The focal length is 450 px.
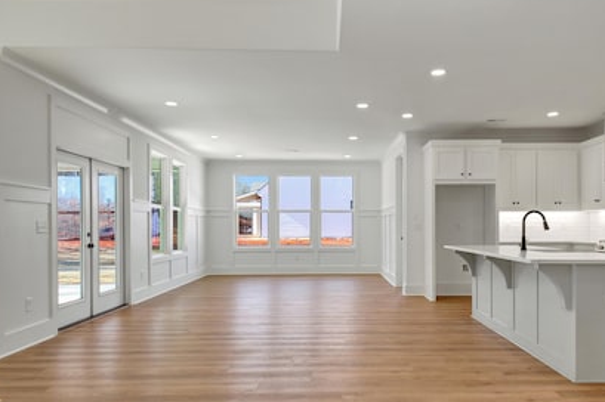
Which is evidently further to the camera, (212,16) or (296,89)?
(296,89)

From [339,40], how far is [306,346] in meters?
2.85

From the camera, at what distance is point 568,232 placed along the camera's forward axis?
7.09m

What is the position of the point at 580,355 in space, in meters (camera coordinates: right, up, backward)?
(2.07, -1.15, -3.15)

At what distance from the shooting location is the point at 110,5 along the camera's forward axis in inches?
168

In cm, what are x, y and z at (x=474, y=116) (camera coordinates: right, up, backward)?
(254, 125, -654)

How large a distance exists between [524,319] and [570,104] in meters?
3.33

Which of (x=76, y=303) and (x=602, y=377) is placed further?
(x=76, y=303)

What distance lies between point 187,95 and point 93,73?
42.6 inches

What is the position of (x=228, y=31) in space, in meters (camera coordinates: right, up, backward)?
(-0.65, 1.52, -4.26)

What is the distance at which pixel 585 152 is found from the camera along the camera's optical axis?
22.2ft

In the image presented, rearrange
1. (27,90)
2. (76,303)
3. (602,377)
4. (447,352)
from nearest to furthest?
(602,377) < (447,352) < (27,90) < (76,303)

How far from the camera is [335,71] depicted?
4.80 meters

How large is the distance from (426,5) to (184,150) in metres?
7.26

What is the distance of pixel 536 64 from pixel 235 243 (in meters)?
8.37

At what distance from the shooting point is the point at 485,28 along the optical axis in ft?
11.9

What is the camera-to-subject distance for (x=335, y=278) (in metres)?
10.2

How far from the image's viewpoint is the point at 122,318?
6113 mm

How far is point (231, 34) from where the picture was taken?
4253 millimetres

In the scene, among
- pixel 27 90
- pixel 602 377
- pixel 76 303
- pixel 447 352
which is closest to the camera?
pixel 602 377

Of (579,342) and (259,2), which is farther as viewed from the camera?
(259,2)

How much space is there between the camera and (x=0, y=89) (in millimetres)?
4408

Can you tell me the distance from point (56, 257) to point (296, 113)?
3494 millimetres
